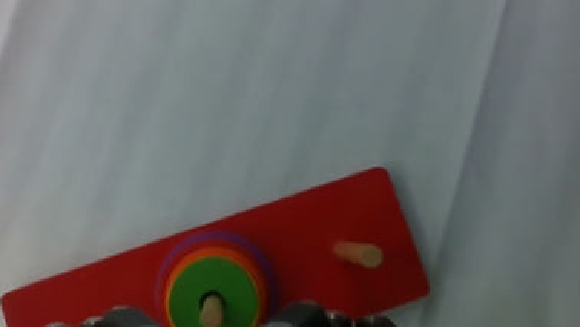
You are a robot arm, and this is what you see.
The surface at (477, 16) has a depth from the camera of 33.5 centimetres.
Along the camera's viewing axis, the surface at (500, 40) is 33.5 centimetres out.
As far as I can tell, the surface at (322, 25) is 32.7 centimetres from the camera.
As far as I can tell, the surface at (477, 212) is 32.9 centimetres from the camera.
The surface at (484, 26) has a depth from the camera of 33.5 centimetres.
The surface at (388, 9) sits 33.1 centimetres from the camera.
The surface at (344, 118) has a depth from the camera of 32.5 centimetres.
The vector from the surface at (388, 9) to the surface at (500, 40) has a length of 5.4 centimetres.
